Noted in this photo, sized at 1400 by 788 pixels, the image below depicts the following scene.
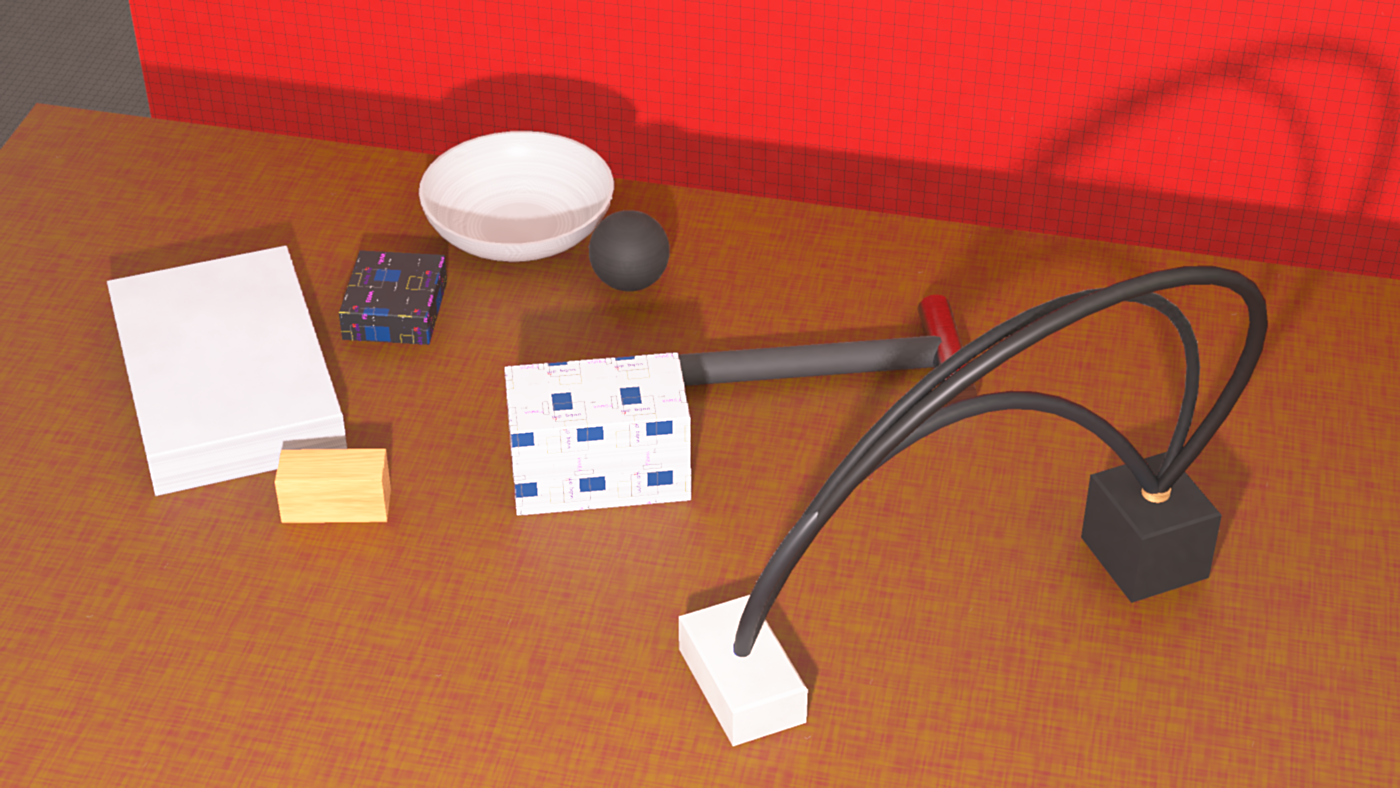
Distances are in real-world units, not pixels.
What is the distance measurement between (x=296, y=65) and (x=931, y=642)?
103.4 cm

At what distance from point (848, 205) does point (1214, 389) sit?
1.840ft

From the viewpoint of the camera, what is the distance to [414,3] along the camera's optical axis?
2233mm

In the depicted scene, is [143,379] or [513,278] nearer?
[143,379]

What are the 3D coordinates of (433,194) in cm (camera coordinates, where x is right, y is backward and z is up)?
(-22.7, -196.2, 17.0)

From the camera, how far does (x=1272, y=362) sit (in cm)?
183.7

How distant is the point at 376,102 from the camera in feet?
7.62

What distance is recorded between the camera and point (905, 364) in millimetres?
1817

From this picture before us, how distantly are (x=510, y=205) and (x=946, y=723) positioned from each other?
669 millimetres

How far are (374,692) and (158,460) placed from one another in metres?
0.27

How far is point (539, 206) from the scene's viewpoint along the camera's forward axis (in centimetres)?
199.0

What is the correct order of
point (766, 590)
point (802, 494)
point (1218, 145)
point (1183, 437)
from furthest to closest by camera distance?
1. point (1218, 145)
2. point (802, 494)
3. point (1183, 437)
4. point (766, 590)

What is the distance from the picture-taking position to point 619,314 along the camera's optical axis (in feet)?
6.18

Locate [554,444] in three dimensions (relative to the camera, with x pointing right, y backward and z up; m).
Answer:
(-0.105, -1.665, -0.037)

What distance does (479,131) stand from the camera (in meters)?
2.32

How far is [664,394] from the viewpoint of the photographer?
1683mm

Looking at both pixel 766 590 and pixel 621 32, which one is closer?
pixel 766 590

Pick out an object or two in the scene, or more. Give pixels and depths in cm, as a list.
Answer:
- box [393,297]: 185.5 cm
- bowl [516,195]: 200.1 cm
